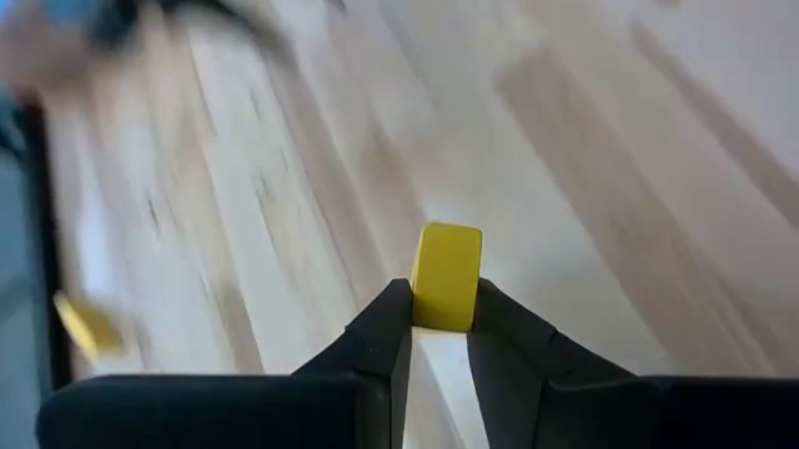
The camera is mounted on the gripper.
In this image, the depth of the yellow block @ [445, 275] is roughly 10 cm.
